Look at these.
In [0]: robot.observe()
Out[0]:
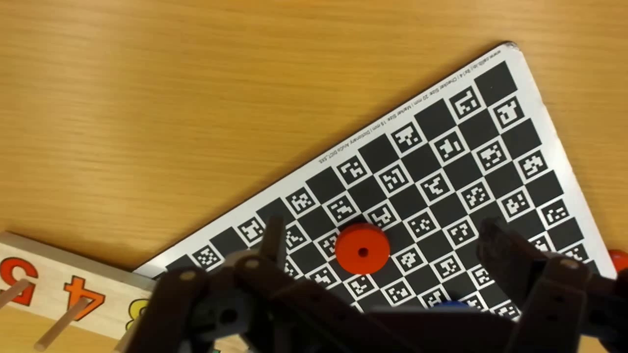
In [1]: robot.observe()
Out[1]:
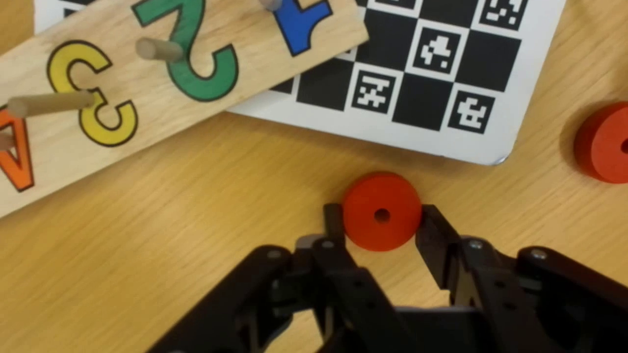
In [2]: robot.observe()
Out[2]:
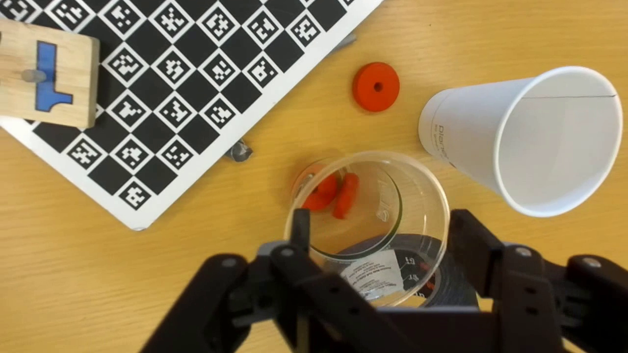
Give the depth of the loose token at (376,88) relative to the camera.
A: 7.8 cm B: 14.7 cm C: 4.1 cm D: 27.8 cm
D
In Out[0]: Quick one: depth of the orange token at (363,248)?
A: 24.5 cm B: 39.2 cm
A
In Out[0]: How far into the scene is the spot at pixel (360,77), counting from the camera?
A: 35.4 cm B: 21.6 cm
B
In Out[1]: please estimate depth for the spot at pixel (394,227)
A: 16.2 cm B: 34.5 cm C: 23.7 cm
A
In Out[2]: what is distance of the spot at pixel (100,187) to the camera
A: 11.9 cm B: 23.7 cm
B
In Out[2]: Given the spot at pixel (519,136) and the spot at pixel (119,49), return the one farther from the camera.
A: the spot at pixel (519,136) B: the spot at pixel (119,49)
A
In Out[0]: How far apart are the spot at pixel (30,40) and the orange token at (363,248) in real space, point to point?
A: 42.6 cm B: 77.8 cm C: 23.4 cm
C
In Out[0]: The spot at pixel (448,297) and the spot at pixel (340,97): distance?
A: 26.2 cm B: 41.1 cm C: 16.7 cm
C
